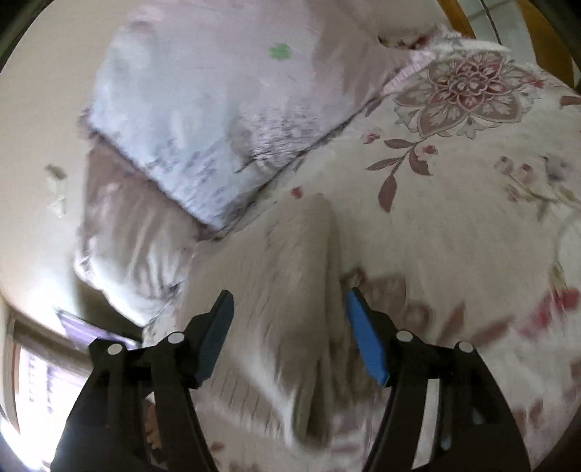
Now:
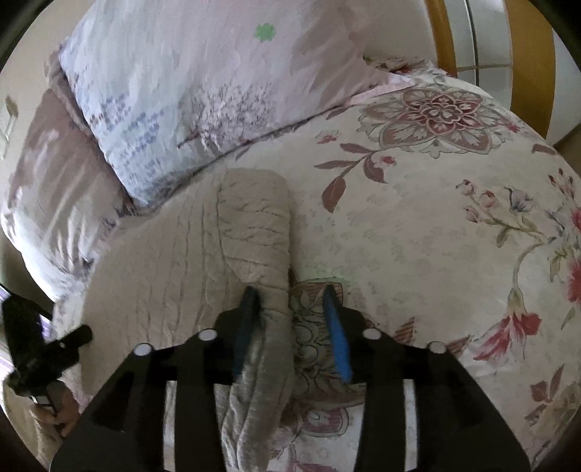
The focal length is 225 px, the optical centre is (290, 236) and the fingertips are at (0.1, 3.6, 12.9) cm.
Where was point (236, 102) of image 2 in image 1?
[279, 123]
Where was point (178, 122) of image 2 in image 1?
[232, 152]
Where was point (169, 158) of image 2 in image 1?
[233, 184]
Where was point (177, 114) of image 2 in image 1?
[228, 145]
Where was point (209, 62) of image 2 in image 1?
[241, 94]
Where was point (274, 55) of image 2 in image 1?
[297, 70]
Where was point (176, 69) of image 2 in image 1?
[214, 107]
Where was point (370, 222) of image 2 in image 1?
[422, 217]
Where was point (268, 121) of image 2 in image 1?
[314, 131]
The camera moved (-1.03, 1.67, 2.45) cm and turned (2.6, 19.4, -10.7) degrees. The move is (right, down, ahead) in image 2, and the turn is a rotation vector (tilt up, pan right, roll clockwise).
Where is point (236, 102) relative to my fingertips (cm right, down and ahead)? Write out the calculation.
In image 1: (279, 123)
Lens distortion: too large to triangulate
Depth: about 22.0 cm
Right of the camera: about -6.2 cm
Down from the camera: about -15.3 cm
Offset = (right, down, depth) - fingertips = (-6.2, -15.3, 22.0) - (0.1, 3.6, 12.9) = (-6.3, -18.9, 9.1) cm
Between the fingers? no
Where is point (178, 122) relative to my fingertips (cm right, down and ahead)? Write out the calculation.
In image 1: (232, 152)
Lens distortion: too large to triangulate
Depth: about 22.5 cm
Right of the camera: about -13.7 cm
Down from the camera: about -13.9 cm
Offset = (right, down, depth) - fingertips = (-13.7, -13.9, 22.5) - (0.1, 3.6, 12.9) = (-13.8, -17.5, 9.6) cm
Between the fingers? no
